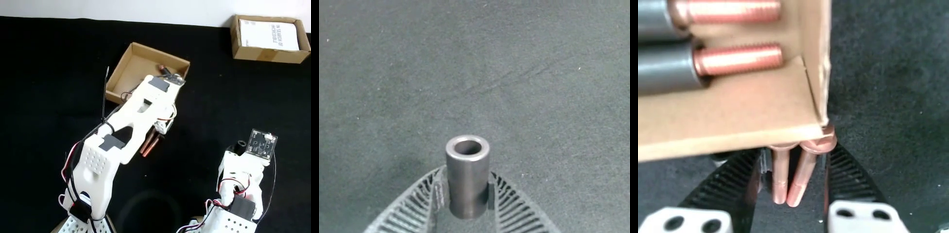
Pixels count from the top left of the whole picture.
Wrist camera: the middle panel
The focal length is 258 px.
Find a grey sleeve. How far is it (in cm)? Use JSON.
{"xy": [467, 175], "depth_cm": 11.4}
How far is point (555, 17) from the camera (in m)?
0.24
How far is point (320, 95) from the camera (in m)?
0.20
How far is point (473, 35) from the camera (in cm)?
22.9
